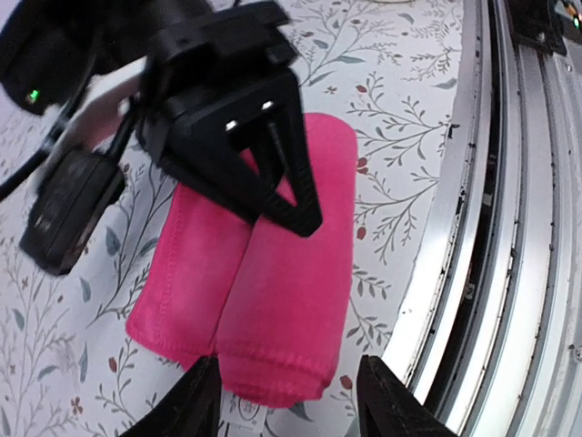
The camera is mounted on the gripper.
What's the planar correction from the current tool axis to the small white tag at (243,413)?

left: 26 millimetres; down: 78 millimetres

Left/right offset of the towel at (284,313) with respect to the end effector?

left: 2 millimetres

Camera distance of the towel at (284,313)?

123 millimetres

